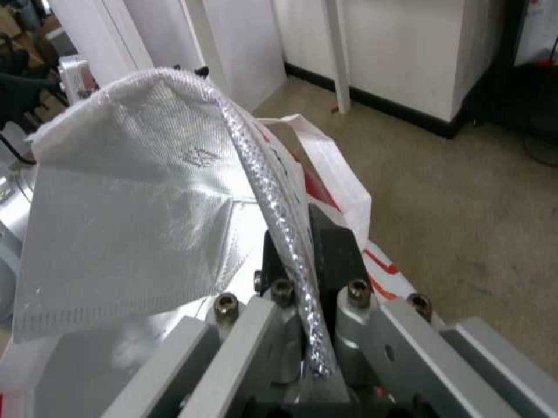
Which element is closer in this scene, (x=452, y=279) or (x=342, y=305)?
(x=342, y=305)

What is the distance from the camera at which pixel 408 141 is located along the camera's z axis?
105.0 cm

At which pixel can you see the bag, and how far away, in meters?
(145, 220), 0.209 meters

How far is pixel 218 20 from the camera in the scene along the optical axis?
4.035 feet

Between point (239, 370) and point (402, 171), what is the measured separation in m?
1.029

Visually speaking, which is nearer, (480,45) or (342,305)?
(342,305)

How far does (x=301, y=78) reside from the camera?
4.949 feet

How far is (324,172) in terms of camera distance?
0.206m

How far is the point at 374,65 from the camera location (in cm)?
110.1

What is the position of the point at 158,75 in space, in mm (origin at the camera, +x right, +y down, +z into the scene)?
(-55, -46, 127)

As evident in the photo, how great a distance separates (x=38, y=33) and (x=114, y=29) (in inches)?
106.07

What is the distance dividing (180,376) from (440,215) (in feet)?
3.082

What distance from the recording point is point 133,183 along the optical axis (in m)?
0.196

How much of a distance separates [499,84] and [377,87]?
402 mm

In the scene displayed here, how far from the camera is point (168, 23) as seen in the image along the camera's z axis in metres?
1.157

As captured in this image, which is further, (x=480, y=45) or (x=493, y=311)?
(x=480, y=45)

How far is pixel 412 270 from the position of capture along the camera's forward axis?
0.790 meters

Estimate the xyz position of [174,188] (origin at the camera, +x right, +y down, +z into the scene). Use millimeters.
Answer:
(-77, -12, 204)
